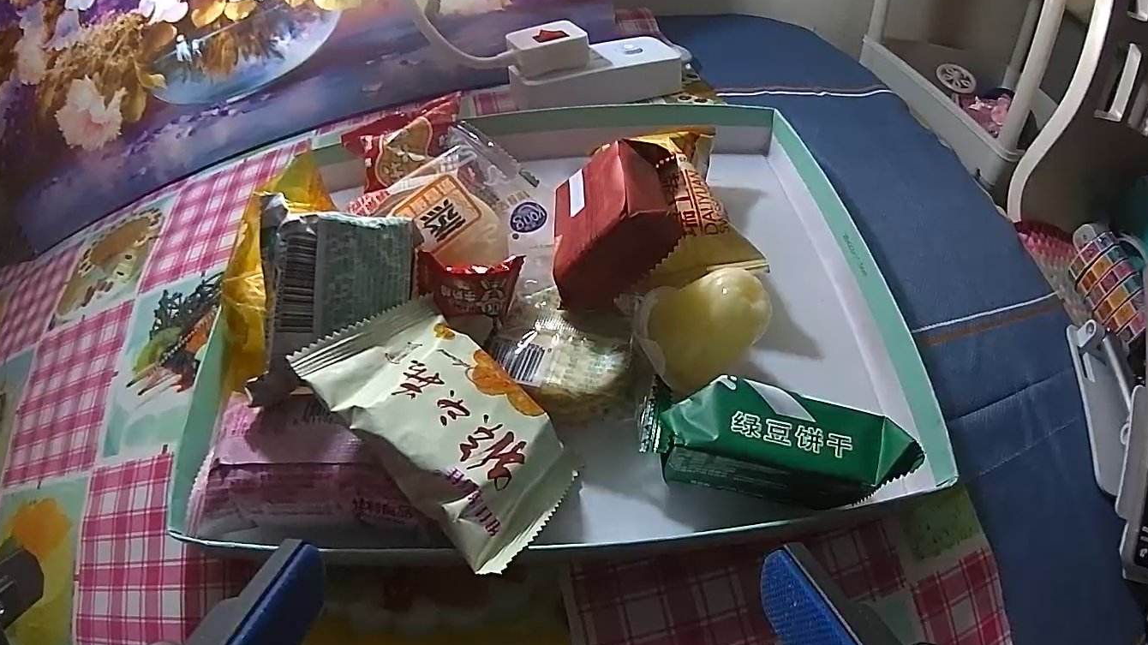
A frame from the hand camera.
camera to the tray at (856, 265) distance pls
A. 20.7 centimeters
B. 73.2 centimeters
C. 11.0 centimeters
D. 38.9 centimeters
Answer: A
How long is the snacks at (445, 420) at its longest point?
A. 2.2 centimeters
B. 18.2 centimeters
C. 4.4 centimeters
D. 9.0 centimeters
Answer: D
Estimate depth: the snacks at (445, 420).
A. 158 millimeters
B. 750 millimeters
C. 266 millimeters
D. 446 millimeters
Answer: A
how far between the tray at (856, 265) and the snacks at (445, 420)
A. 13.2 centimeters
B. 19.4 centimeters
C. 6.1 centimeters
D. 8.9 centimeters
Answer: B
